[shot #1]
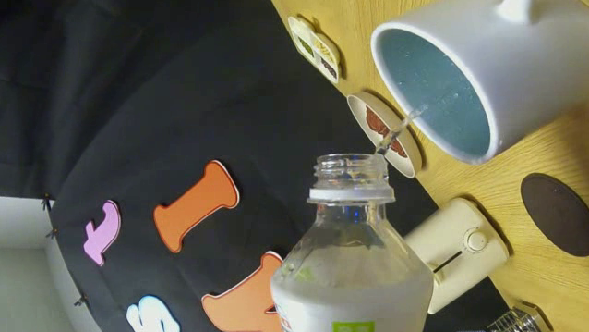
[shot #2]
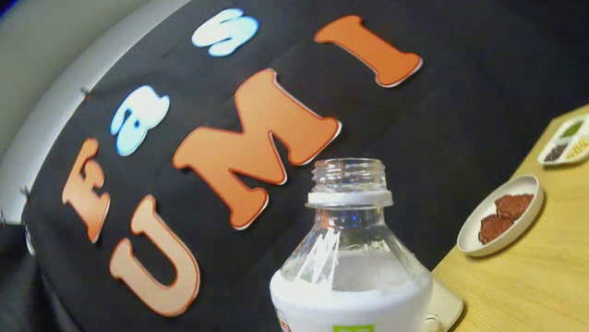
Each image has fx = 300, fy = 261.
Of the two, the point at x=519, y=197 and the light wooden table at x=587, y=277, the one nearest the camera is the light wooden table at x=587, y=277.
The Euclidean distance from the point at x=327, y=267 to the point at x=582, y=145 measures 57.8 centimetres.
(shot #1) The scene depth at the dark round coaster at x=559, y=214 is 19.4 centimetres.
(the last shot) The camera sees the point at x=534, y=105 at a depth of 63.6 centimetres.
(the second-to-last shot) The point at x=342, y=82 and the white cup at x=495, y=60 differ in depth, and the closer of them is the white cup at x=495, y=60.
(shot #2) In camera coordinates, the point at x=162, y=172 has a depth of 75.6 centimetres.
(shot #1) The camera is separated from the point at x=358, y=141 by 71.3 centimetres.
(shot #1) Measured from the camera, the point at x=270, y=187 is 75.2 centimetres away.
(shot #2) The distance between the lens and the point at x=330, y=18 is 80.6 centimetres.
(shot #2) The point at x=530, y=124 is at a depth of 62.5 centimetres.
